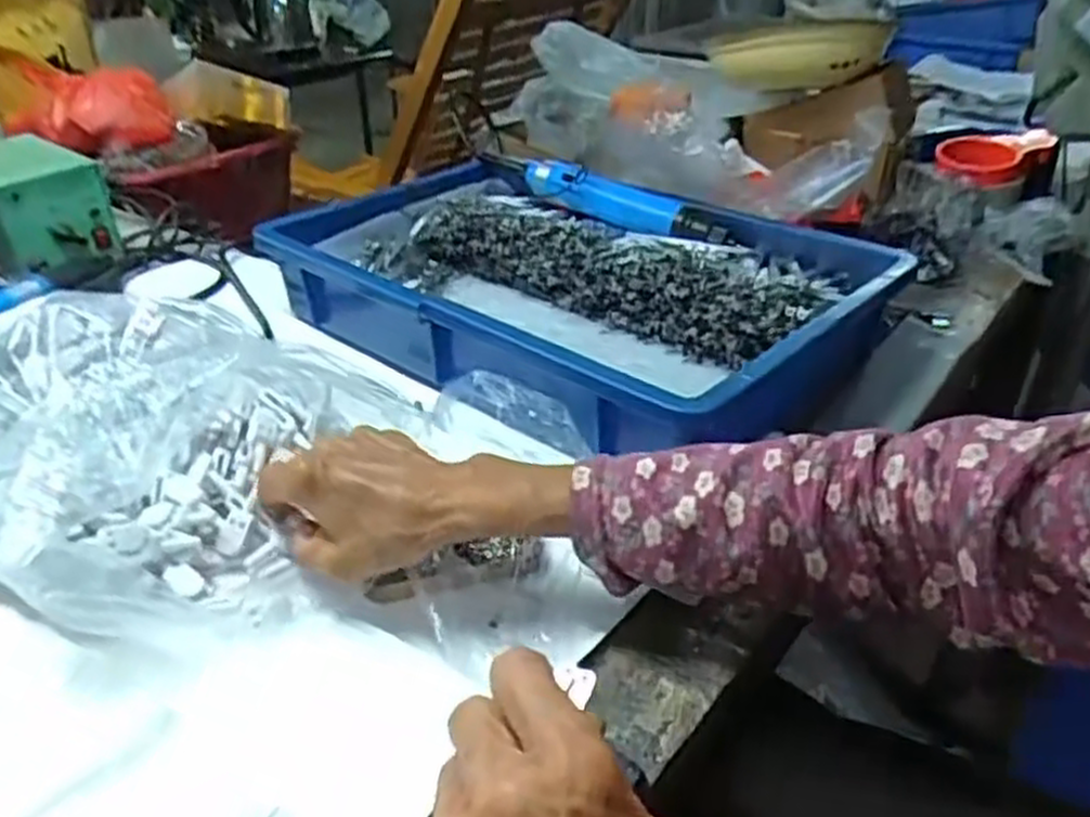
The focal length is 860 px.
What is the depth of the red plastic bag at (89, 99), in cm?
112.5
